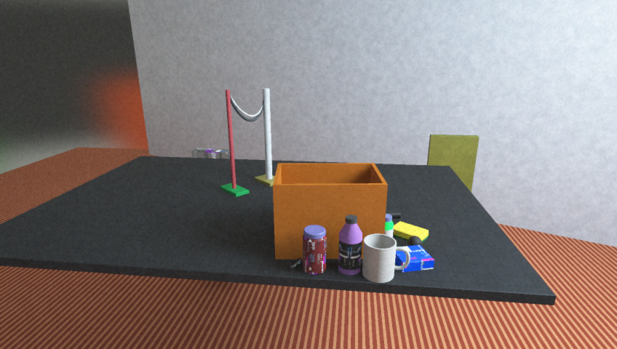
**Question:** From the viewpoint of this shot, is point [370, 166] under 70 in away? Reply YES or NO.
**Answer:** YES

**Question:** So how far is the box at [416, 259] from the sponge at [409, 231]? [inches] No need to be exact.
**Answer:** 7 in

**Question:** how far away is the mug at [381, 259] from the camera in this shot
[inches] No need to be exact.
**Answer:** 36 in

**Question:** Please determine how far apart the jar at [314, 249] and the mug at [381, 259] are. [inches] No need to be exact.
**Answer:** 7 in

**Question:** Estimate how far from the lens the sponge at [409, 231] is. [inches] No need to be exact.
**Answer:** 45 in

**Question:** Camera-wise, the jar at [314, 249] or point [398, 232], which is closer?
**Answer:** the jar at [314, 249]

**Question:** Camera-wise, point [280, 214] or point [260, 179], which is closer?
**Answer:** point [280, 214]

